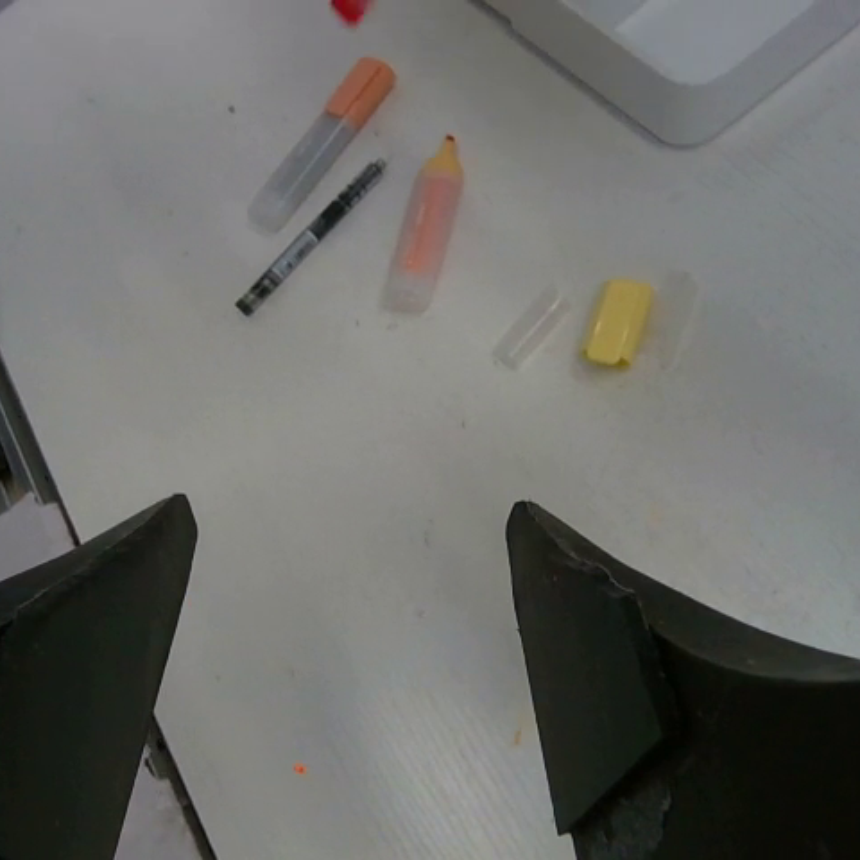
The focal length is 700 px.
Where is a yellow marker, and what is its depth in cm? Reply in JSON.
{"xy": [615, 332], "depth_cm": 31.0}
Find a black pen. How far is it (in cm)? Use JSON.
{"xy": [328, 219], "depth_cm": 38.7}
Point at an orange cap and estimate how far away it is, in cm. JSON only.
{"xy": [368, 85], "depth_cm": 39.7}
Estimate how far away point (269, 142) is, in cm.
42.5
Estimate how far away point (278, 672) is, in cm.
32.3
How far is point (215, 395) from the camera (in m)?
0.38
